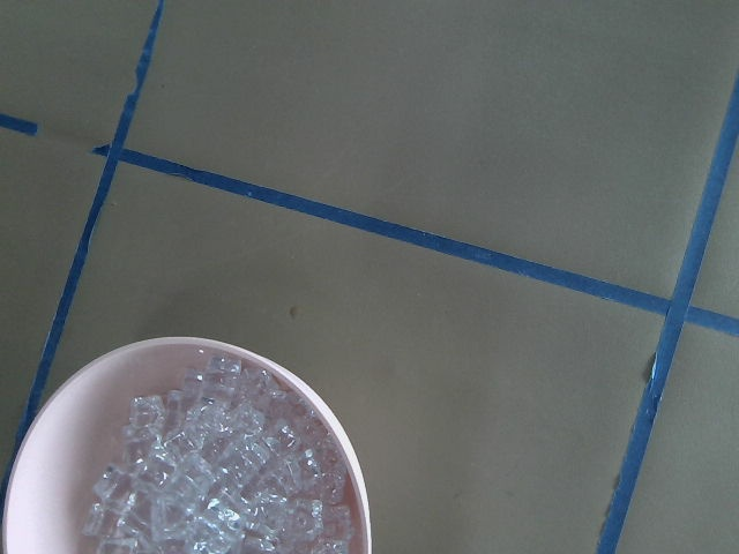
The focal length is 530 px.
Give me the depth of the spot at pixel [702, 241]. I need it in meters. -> 0.329 meters.
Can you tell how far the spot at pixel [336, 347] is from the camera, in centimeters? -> 36.3 centimeters.
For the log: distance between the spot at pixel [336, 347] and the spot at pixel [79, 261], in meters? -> 0.209 meters.
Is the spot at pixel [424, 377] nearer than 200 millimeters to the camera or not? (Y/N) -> N.
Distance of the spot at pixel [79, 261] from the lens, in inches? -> 15.8 inches.
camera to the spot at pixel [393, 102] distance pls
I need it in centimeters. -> 36.9 centimeters.
